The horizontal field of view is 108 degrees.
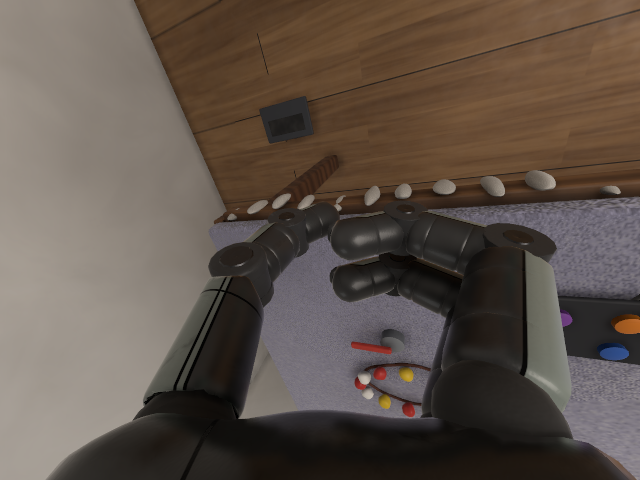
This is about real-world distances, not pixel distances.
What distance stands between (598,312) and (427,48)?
2.772ft

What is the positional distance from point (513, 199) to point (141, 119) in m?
1.297

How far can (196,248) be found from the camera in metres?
1.214

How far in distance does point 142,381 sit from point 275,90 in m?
1.332

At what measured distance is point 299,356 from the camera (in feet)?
1.988

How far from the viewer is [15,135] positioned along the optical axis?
0.672m

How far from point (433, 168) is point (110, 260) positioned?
4.242 ft

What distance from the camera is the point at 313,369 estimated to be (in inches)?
24.31

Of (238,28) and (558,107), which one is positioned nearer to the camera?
(558,107)

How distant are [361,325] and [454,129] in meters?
0.790

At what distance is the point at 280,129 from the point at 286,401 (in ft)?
5.030

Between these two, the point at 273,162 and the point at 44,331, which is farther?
the point at 273,162

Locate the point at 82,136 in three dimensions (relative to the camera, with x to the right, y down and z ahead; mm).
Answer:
(-826, -360, 807)

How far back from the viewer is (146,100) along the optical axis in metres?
1.001

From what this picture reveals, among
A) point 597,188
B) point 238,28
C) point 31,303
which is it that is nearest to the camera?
point 597,188

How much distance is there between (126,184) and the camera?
0.927 m

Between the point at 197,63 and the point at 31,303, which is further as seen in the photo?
the point at 197,63

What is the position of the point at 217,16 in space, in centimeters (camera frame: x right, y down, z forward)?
(-39.5, -86.1, 89.5)

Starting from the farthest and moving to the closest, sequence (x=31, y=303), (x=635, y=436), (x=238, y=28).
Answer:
(x=238, y=28), (x=31, y=303), (x=635, y=436)

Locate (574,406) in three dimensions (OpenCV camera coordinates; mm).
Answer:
(430, 282, 393)

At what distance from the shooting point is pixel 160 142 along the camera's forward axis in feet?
3.455

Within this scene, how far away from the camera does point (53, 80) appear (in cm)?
74.5

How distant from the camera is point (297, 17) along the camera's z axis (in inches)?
32.15
